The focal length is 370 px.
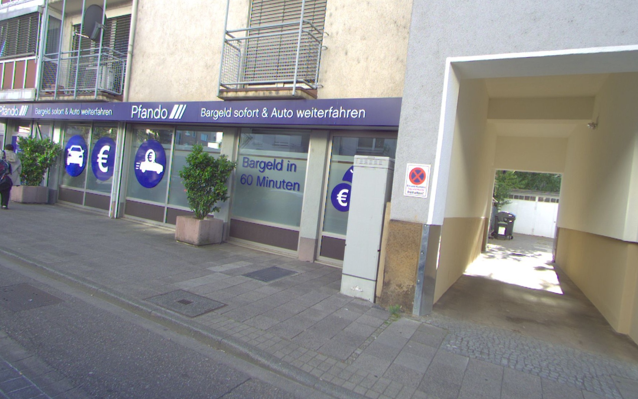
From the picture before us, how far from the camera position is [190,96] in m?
8.60

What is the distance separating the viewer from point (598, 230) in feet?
21.6

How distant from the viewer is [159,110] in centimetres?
839

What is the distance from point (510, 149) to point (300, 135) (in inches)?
354

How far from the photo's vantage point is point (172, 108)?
26.8 ft

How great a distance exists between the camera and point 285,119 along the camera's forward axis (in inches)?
265

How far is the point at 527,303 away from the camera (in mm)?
5989

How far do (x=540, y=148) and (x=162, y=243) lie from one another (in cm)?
1252

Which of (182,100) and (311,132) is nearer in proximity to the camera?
(311,132)

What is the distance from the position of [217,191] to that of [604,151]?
7.39 m

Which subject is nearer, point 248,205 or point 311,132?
point 311,132

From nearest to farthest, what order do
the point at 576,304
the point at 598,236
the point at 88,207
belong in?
the point at 576,304 < the point at 598,236 < the point at 88,207

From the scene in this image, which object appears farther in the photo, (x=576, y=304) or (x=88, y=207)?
(x=88, y=207)

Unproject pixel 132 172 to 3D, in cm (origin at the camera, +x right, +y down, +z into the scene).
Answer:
(-497, -70, 979)

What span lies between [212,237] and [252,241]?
808mm

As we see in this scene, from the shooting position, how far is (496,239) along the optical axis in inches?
770

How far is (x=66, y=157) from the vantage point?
1113 cm

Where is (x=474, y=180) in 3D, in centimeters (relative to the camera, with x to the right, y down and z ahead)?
(345, -40, 811)

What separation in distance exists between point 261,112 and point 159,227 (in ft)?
13.6

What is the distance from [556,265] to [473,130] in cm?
801

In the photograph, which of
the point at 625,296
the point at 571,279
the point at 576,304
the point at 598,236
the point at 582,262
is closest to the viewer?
the point at 625,296

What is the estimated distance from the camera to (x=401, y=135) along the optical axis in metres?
5.75

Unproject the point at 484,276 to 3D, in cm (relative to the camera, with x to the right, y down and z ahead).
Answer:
(364, 163, 802)
